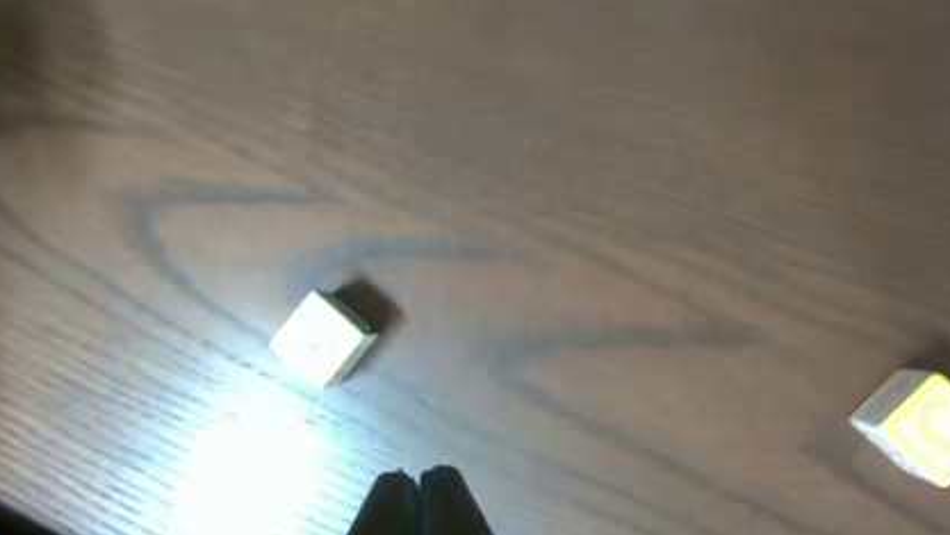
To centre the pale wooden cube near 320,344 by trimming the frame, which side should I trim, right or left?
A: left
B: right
B
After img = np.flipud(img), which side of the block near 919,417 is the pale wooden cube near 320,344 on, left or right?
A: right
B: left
B
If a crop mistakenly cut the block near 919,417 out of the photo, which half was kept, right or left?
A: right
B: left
B
